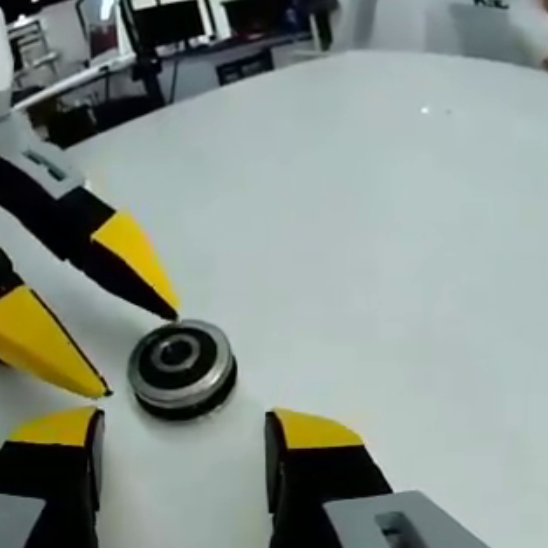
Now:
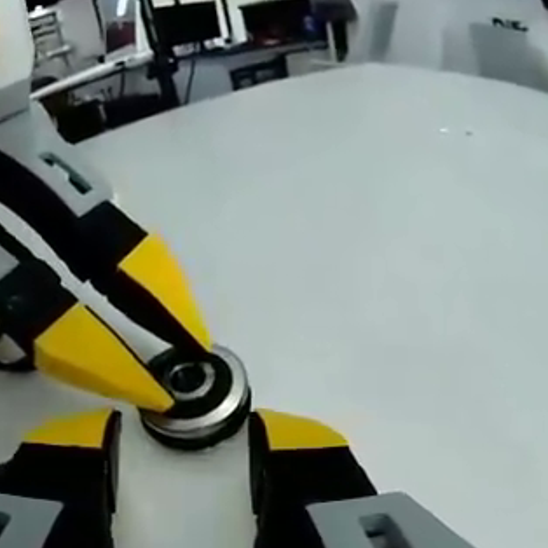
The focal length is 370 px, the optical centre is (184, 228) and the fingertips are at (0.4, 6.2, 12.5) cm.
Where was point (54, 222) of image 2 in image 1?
[35, 209]
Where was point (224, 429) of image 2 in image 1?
[212, 397]
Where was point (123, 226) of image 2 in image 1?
[94, 205]
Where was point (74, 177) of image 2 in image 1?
[51, 168]
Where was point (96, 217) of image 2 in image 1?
[71, 200]
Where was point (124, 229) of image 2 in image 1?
[95, 208]
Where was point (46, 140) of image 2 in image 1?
[27, 139]
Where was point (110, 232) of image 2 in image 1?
[84, 212]
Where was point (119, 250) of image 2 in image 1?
[91, 225]
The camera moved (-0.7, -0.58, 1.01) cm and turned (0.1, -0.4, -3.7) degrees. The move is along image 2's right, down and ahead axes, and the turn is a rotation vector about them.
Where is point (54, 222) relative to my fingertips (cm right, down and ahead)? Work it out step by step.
In image 1: (35, 209)
Lens distortion: too large to triangulate
Depth by eye ≈ 13.9 cm
Right of the camera ≈ -5.1 cm
Down from the camera ≈ -0.2 cm
From the fingertips = (right, down, depth) - fingertips = (-5.1, -0.2, 13.9) - (0.4, 6.2, 12.5) = (-5.5, -6.4, 1.4) cm
Would closing now pinch that exact spot? no
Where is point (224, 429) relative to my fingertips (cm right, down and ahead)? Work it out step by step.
In image 1: (212, 397)
Lens distortion: too large to triangulate
Depth by eye ≈ 11.1 cm
Right of the camera ≈ 1.4 cm
Down from the camera ≈ 6.7 cm
From the fingertips = (right, down, depth) - fingertips = (1.4, 6.7, 11.1) - (0.4, 6.2, 12.5) = (1.0, 0.5, -1.4) cm
Would closing now pinch that exact spot? yes
